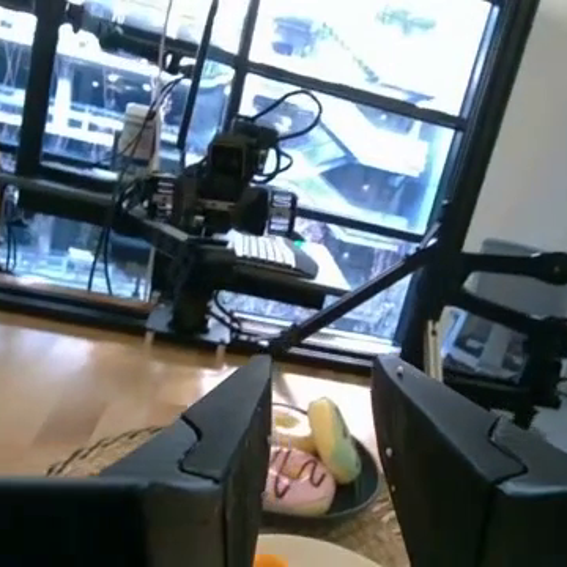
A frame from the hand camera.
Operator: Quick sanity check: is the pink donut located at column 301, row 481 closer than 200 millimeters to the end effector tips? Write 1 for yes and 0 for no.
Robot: 0
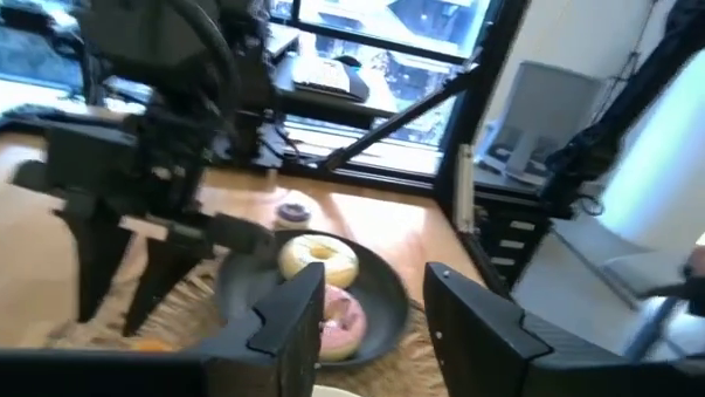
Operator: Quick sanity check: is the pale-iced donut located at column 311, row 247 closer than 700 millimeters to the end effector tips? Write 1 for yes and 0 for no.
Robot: 1
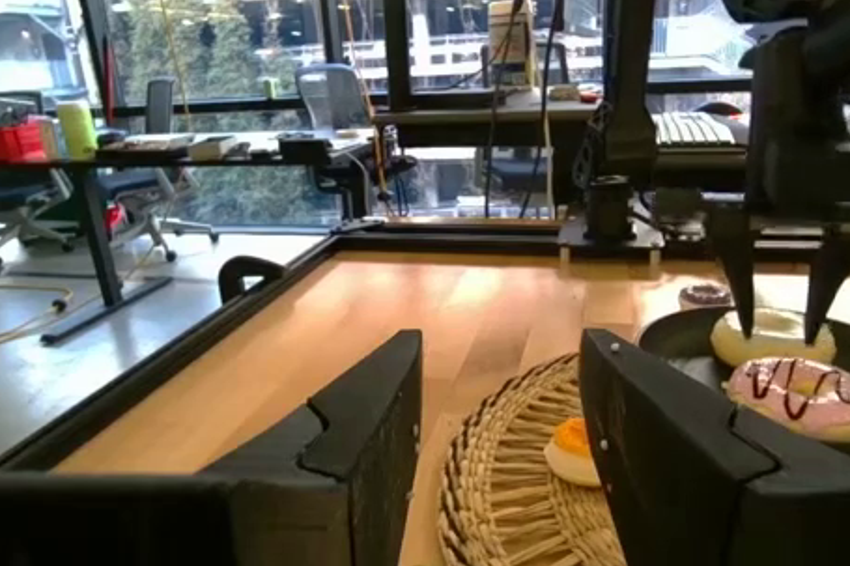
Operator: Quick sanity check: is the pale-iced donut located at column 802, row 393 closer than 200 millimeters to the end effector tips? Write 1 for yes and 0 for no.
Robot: 0
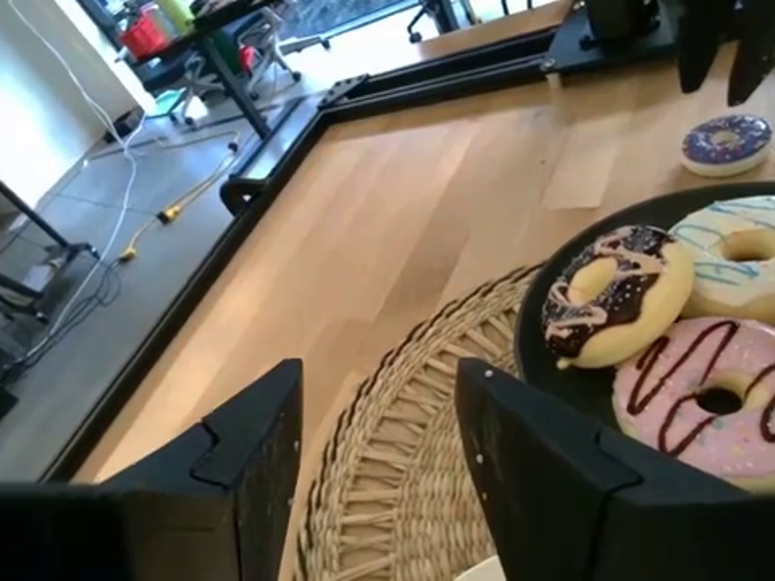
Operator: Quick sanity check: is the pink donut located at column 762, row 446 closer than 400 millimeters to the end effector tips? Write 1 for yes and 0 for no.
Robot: 1
